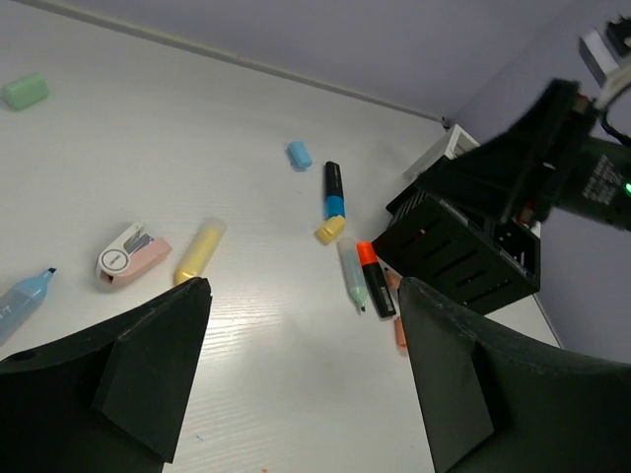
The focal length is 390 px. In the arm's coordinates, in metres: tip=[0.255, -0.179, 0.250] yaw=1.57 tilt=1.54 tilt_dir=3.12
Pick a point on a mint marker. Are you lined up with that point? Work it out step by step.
Mint marker: pixel (351, 277)
Going straight down, the gripper lands at: (166, 416)
Gap right in the picture ≈ 0.186 m
Gap up in the picture ≈ 0.184 m
Picture right, in the arm's axes = (cos(yaw), sin(yaw)) = (cos(1.57), sin(1.57)) = (0.001, 1.000)
Picture up, in the arm's axes = (-sin(yaw), cos(yaw)) = (-1.000, 0.001)
Move = gap right × picture right + gap up × picture up = 0.186 × (0.001, 1.000) + 0.184 × (-1.000, 0.001) = (-0.184, 0.186) m
New position = tip + move = (0.255, -0.179) + (-0.184, 0.186) = (0.071, 0.007) m
Distance to move = √((-0.184)² + 0.186²) = 0.262 m
Lined up (within 0.02 m)? 0.262 ≥ 0.02, so no
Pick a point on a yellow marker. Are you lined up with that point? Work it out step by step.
Yellow marker: pixel (199, 250)
Going straight down, the gripper lands at: (166, 416)
Gap right in the picture ≈ -0.005 m (as if seen from straight overhead; perspective puts the point's pixel right of the landing spot)
Gap up in the picture ≈ 0.157 m
Picture right, in the arm's axes = (cos(yaw), sin(yaw)) = (cos(1.57), sin(1.57)) = (0.001, 1.000)
Picture up, in the arm's axes = (-sin(yaw), cos(yaw)) = (-1.000, 0.001)
Move = gap right × picture right + gap up × picture up = -0.005 × (0.001, 1.000) + 0.157 × (-1.000, 0.001) = (-0.157, -0.005) m
New position = tip + move = (0.255, -0.179) + (-0.157, -0.005) = (0.098, -0.184) m
Distance to move = √((-0.157)² + (-0.005)²) = 0.157 m
Lined up (within 0.02 m)? 0.157 ≥ 0.02, so no
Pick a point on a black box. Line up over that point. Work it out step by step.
Black box: pixel (458, 246)
Going straight down, the gripper lands at: (166, 416)
Gap right in the picture ≈ 0.290 m
Gap up in the picture ≈ 0.211 m
Picture right, in the arm's axes = (cos(yaw), sin(yaw)) = (cos(1.57), sin(1.57)) = (0.001, 1.000)
Picture up, in the arm's axes = (-sin(yaw), cos(yaw)) = (-1.000, 0.001)
Move = gap right × picture right + gap up × picture up = 0.290 × (0.001, 1.000) + 0.211 × (-1.000, 0.001) = (-0.211, 0.290) m
New position = tip + move = (0.255, -0.179) + (-0.211, 0.290) = (0.044, 0.111) m
Distance to move = √((-0.211)² + 0.290²) = 0.359 m
Already lined up (within 0.02 m)? 0.359 ≥ 0.02, so no
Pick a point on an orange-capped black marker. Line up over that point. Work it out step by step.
Orange-capped black marker: pixel (375, 281)
Going straight down, the gripper lands at: (166, 416)
Gap right in the picture ≈ 0.221 m
Gap up in the picture ≈ 0.187 m
Picture right, in the arm's axes = (cos(yaw), sin(yaw)) = (cos(1.57), sin(1.57)) = (0.001, 1.000)
Picture up, in the arm's axes = (-sin(yaw), cos(yaw)) = (-1.000, 0.001)
Move = gap right × picture right + gap up × picture up = 0.221 × (0.001, 1.000) + 0.187 × (-1.000, 0.001) = (-0.187, 0.221) m
New position = tip + move = (0.255, -0.179) + (-0.187, 0.221) = (0.068, 0.042) m
Distance to move = √((-0.187)² + 0.221²) = 0.289 m
Already lined up (within 0.02 m)? 0.289 ≥ 0.02, so no
